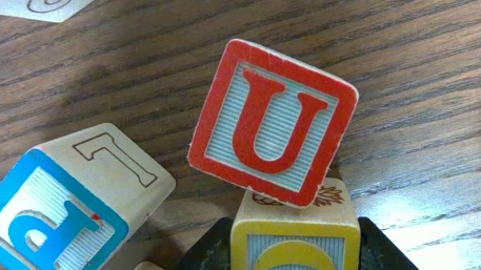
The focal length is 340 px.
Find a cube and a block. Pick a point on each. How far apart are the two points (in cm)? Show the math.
Cube: at (295, 245), depth: about 7.7 cm
Block: at (84, 187), depth: about 7.7 cm
Difference across the image: about 4.9 cm
Depth difference = 7.7 - 7.7 = 0.0 cm
Straight-line distance = sqrt(difference across the image^2 + depth difference^2) = sqrt(4.9^2 + 0.0^2) = 4.9 cm
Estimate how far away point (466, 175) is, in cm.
10.5
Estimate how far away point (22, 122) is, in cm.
10.6
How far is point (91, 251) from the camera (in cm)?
8.0
